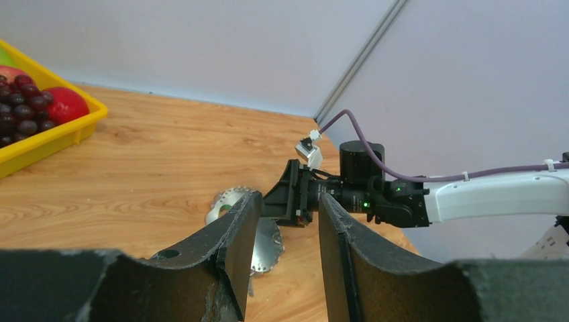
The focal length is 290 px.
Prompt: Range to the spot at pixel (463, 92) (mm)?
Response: About 781 millimetres.

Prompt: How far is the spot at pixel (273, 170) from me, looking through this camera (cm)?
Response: About 73.7 centimetres.

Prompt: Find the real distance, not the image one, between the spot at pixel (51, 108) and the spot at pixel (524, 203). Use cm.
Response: About 68.7 centimetres.

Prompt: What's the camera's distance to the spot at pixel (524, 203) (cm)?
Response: About 36.8 centimetres.

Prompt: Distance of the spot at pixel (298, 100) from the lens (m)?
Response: About 1.026 metres.

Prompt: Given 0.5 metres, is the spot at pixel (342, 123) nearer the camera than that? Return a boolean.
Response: False

